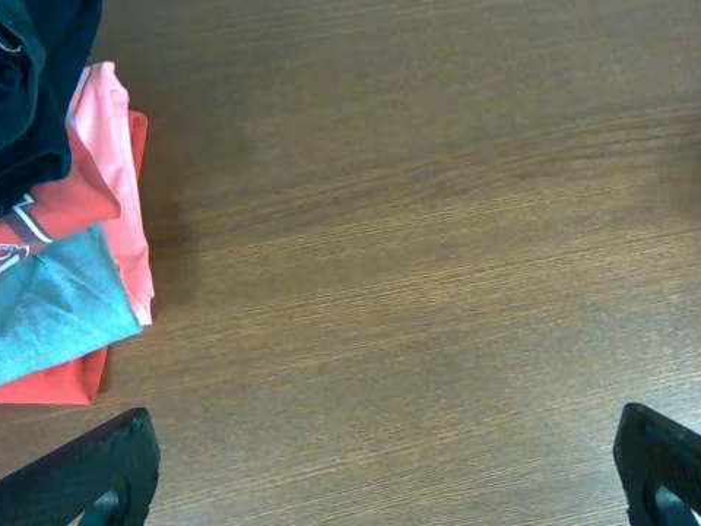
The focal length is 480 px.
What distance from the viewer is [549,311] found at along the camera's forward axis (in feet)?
1.058

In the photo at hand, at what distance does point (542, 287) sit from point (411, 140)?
0.492 feet

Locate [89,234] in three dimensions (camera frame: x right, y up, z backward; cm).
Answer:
(-16.2, 1.8, -31.0)

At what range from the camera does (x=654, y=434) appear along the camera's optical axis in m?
0.078

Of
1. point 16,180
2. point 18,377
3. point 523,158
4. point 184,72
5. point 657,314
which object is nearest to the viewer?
point 16,180

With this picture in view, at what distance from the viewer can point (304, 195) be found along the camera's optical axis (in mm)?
364

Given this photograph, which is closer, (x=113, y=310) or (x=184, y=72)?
(x=113, y=310)

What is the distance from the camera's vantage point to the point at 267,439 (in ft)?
1.031

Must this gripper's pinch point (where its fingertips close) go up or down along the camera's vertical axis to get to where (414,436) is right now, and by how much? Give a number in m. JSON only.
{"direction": "down", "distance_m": 0.079}

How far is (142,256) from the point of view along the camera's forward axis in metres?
0.348

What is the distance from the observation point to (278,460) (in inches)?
12.20

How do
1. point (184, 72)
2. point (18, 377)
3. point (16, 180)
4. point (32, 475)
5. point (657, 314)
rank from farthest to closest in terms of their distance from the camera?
point (184, 72) → point (657, 314) → point (18, 377) → point (16, 180) → point (32, 475)

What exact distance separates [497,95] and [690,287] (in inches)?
8.09

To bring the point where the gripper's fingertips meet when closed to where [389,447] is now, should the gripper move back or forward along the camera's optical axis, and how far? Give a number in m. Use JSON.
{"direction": "forward", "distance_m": 0.211}

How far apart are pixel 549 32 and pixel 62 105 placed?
1.221 ft

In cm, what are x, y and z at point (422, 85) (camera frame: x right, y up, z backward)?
(6.0, 14.6, -38.5)

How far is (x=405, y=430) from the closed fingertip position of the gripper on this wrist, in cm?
22.8

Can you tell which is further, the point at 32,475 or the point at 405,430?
the point at 405,430

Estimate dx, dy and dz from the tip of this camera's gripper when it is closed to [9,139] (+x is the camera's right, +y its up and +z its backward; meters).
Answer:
(-0.161, 0.090, -0.132)

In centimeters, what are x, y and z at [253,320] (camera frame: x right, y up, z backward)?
(-6.7, -4.0, -33.9)

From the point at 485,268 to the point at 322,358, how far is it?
0.132 m

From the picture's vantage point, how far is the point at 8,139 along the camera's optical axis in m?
0.227

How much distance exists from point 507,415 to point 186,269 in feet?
0.810

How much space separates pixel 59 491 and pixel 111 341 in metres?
0.251

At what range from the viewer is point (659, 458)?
0.251ft

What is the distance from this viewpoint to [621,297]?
0.321m

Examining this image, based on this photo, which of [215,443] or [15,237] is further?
[215,443]
